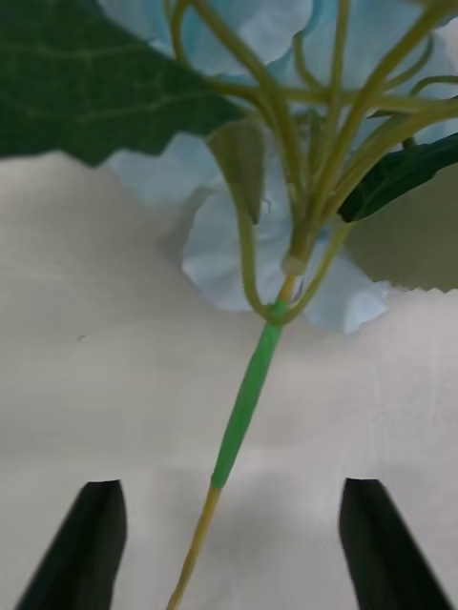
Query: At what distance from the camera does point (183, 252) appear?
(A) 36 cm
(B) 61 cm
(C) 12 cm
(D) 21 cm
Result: (C) 12 cm
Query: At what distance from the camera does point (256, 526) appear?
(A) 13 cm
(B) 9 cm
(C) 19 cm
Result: (A) 13 cm
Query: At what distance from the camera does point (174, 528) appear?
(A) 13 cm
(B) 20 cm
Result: (A) 13 cm
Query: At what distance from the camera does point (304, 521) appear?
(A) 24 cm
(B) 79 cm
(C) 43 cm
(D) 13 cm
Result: (D) 13 cm
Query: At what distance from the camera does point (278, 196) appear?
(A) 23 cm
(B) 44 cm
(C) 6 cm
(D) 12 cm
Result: (D) 12 cm
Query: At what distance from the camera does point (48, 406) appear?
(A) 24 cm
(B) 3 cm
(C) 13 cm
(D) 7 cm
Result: (C) 13 cm
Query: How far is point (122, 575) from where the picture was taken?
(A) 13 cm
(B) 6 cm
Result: (A) 13 cm
